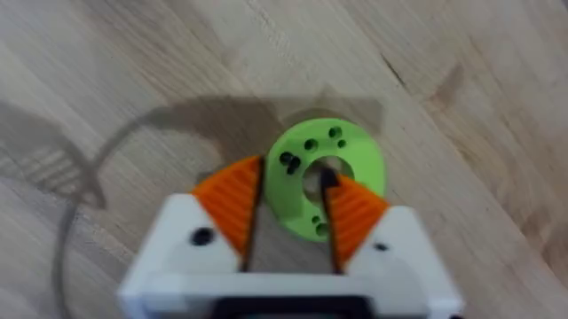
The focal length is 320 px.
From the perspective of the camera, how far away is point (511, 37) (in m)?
0.260

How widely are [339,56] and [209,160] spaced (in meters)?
0.119

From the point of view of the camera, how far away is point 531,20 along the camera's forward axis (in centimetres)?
26.1

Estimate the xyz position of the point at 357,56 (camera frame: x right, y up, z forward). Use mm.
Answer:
(50, 72, 238)

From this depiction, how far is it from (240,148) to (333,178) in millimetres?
81

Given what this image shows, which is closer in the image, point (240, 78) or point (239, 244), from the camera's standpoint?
point (239, 244)

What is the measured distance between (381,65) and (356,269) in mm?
174

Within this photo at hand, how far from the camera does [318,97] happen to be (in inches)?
9.27

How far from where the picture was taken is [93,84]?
0.680 ft

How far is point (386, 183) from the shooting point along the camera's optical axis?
253 millimetres

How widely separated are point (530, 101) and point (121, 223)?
13.05 inches

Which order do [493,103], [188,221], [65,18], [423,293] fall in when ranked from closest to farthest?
1. [423,293]
2. [188,221]
3. [65,18]
4. [493,103]

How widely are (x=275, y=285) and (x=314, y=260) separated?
159 mm

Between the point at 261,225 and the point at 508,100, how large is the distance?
0.224m

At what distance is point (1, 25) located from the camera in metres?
0.195

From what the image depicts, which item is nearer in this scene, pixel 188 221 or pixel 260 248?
pixel 188 221

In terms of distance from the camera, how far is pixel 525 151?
0.900 feet

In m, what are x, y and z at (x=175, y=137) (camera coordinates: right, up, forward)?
(-0.077, 0.011, 0.220)

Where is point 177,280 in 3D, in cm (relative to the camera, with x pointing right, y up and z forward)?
(-3.4, -3.9, 10.0)

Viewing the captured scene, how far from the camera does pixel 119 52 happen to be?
8.19 inches

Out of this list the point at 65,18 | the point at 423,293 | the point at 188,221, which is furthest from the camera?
the point at 65,18

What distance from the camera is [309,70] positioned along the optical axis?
0.232m
